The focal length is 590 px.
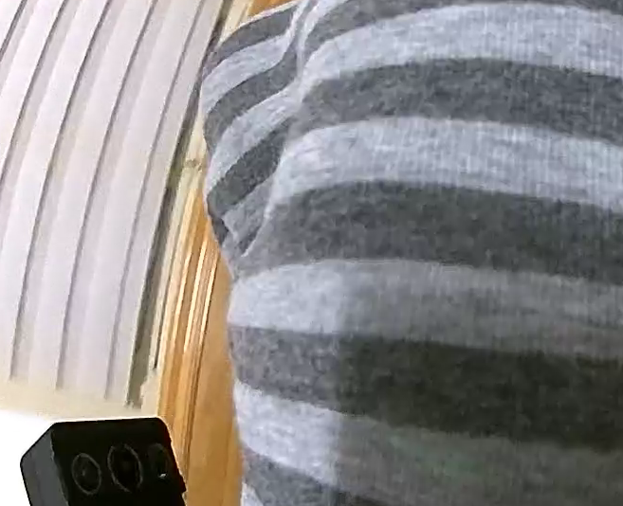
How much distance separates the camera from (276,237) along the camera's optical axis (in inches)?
3.34

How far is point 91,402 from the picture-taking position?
1.235 m

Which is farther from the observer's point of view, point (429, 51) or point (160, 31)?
point (160, 31)

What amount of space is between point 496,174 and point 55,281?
1.322 m

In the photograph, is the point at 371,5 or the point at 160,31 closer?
the point at 371,5

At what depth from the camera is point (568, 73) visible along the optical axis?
0.216 feet

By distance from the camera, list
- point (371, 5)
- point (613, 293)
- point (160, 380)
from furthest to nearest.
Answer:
point (160, 380), point (371, 5), point (613, 293)

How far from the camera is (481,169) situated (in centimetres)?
6.5

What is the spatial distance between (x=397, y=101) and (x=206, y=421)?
1.183m

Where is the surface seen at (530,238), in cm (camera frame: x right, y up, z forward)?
(2.4, 0.2, 6.1)

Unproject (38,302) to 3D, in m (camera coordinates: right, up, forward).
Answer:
(-0.629, -0.093, 1.223)

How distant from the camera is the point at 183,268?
1.233 meters

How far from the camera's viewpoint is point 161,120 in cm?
132.2

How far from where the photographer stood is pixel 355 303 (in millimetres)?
69

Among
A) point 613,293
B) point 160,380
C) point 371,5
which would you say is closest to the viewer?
point 613,293

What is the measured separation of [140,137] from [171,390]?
22.40 inches

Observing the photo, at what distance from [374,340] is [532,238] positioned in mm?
22

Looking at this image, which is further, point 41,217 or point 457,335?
point 41,217

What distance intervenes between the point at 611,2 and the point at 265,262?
0.203 feet

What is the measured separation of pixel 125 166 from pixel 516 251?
4.370ft

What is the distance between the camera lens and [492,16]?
0.072 metres

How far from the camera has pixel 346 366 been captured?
2.73 inches

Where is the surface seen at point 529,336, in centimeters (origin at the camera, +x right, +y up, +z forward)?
(2.3, -0.9, 5.9)
